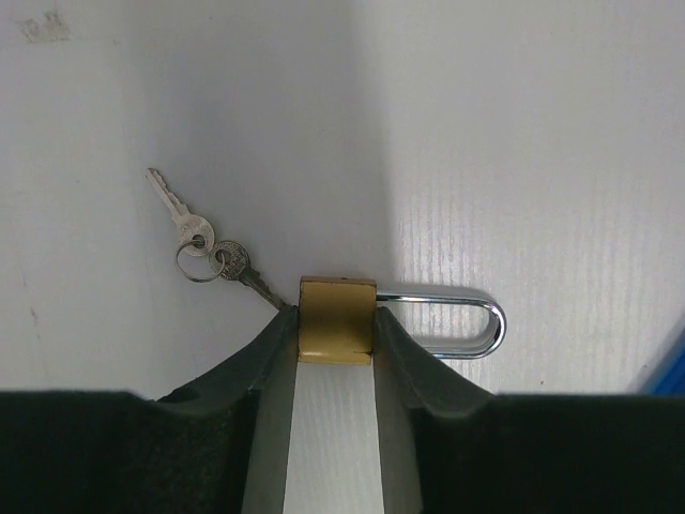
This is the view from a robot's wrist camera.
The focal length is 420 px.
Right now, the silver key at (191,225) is 6.0 centimetres from the gripper tips.
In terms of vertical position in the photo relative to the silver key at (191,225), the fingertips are further down.
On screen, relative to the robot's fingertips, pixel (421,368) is lower.
